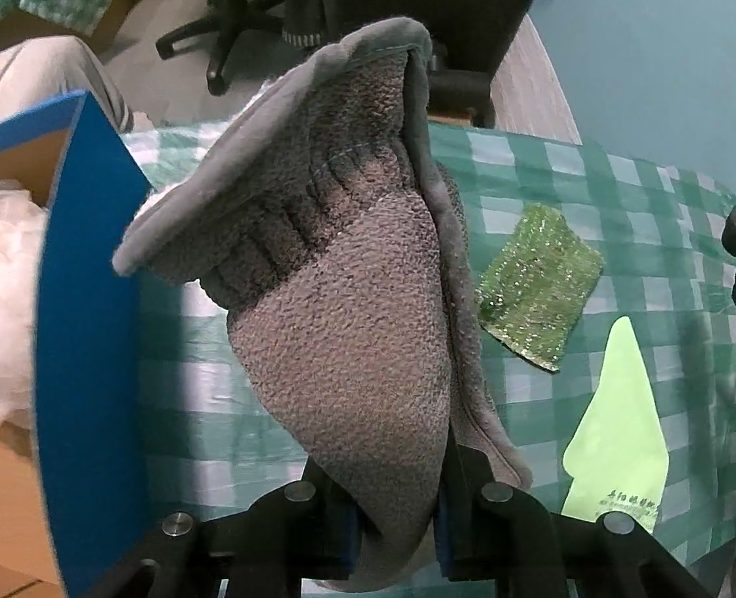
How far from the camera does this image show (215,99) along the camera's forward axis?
109.0cm

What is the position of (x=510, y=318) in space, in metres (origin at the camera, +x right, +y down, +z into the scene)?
(0.091, 0.012, 0.247)

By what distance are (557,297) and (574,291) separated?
1.7cm

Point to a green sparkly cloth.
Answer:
(538, 287)

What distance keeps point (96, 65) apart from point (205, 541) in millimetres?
1246

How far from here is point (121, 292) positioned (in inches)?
8.28

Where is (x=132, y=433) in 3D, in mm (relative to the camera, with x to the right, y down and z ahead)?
(-143, 79, 202)

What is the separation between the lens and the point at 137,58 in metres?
1.118

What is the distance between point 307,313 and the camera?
70 millimetres

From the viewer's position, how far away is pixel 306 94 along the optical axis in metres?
0.062

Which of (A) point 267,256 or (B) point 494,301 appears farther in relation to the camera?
(B) point 494,301

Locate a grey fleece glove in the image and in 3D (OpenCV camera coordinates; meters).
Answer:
[357, 287], at (-0.002, -0.002, 0.072)

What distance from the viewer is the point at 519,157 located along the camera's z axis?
0.291m

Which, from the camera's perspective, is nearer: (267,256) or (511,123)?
(267,256)

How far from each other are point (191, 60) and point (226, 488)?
1.414 metres

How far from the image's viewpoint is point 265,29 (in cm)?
108.3

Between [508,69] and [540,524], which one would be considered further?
[508,69]

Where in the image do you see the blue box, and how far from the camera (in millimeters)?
(88, 287), 170 millimeters

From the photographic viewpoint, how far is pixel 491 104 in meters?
1.034

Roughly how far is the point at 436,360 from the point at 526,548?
0.041m
